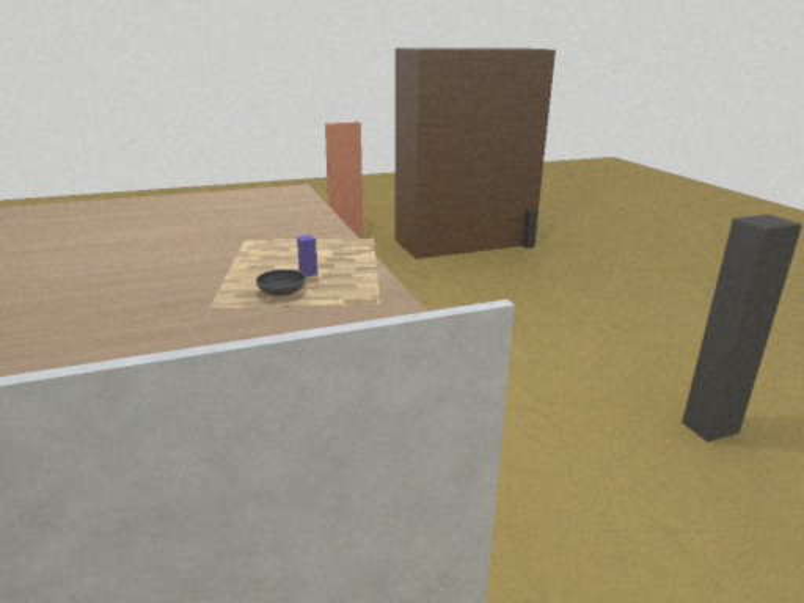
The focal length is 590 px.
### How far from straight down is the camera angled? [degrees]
65 degrees

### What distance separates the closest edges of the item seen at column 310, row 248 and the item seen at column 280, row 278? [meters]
0.027 meters

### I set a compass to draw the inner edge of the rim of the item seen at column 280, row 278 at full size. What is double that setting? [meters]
0.091 meters

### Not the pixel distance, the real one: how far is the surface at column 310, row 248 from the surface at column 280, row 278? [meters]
0.087 meters

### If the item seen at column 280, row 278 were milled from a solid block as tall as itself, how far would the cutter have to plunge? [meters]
0.023 meters

